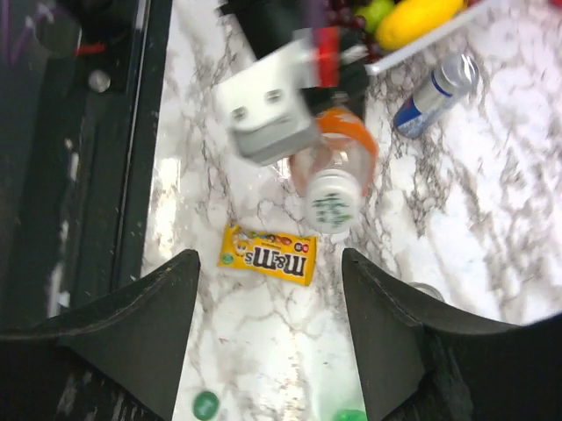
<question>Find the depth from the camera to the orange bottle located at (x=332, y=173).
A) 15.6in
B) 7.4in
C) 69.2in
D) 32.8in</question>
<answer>B</answer>
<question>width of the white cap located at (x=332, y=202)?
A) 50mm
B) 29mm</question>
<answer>B</answer>
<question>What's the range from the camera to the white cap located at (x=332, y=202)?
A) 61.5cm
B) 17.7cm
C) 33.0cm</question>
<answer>B</answer>
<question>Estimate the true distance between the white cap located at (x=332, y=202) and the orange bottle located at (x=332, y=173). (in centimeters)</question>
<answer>1.9cm.</answer>
